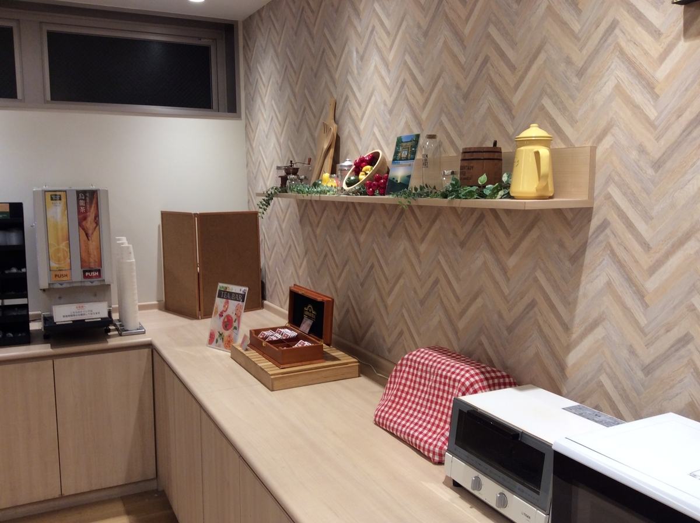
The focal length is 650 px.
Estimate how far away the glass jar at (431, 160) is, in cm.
220.4
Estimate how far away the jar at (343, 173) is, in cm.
270.9
